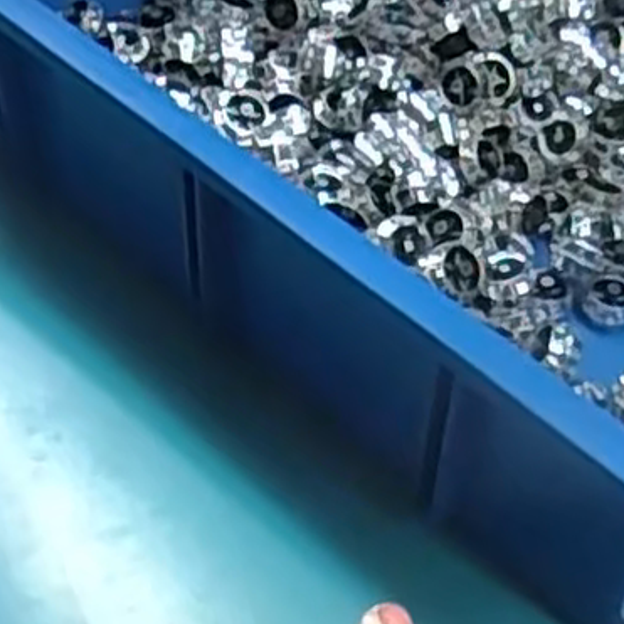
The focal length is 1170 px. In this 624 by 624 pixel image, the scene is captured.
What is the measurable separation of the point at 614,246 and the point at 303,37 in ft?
0.634

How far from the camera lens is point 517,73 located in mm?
591

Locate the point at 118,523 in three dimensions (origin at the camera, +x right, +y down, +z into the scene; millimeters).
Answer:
(-72, 80, 442)

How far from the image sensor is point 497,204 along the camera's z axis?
54.5 centimetres

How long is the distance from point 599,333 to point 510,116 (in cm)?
12.9

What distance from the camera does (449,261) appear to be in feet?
1.583

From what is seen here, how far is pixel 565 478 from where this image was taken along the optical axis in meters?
0.363

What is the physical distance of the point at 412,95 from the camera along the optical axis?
56.7 cm

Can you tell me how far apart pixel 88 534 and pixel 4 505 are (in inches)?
1.35

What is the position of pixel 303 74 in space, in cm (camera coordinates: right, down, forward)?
(-0.3, -11.6, 58.2)

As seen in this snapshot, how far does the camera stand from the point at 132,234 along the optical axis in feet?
1.770

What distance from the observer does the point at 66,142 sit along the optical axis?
0.517 m

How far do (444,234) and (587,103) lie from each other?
0.143 meters

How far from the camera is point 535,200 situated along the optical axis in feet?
1.766

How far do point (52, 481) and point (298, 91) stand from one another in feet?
0.770

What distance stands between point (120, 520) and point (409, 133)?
226mm

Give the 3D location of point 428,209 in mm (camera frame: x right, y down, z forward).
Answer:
(50, -44, 501)

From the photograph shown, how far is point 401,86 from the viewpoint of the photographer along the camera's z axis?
57.1cm
